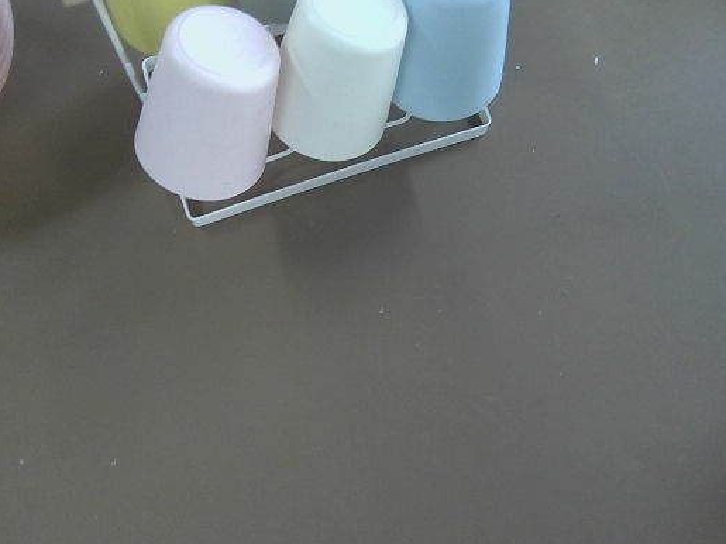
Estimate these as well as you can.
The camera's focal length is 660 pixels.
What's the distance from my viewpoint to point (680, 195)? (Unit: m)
0.484
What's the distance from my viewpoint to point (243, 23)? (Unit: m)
0.327
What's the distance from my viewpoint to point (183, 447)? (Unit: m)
0.421
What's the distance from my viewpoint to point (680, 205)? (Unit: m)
0.482
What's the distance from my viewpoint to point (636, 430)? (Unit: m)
0.438
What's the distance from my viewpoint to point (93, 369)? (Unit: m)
0.431
